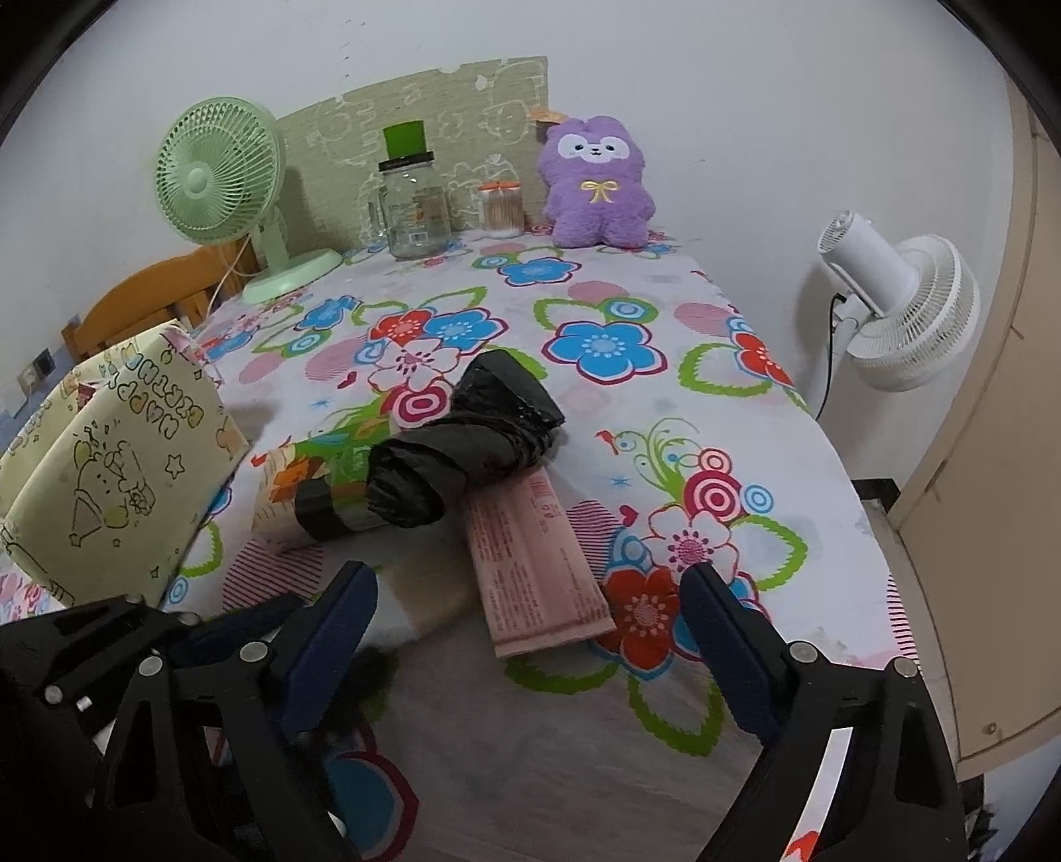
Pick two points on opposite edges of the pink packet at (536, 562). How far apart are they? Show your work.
Physical span ≈ 3.7 cm
Endpoints: (479, 583), (580, 547)
Span in the image = √((580 - 479)² + (583 - 547)²) = 107 px
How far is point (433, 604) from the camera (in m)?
0.141
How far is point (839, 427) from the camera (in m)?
0.791
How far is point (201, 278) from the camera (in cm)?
56.4
